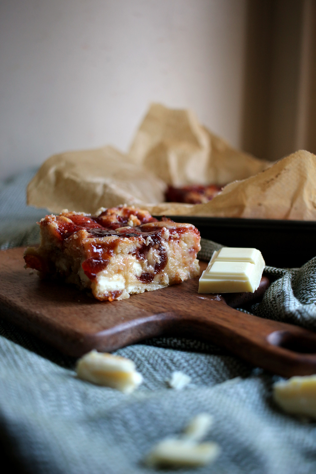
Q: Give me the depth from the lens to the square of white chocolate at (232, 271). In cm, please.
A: 30.2cm
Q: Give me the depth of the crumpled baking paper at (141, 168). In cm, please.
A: 53.8cm
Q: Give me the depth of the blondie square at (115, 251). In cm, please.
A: 29.6cm
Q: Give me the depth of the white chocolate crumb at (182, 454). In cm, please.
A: 20.8cm
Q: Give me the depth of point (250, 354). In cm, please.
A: 25.1cm
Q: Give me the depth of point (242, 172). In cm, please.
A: 60.5cm
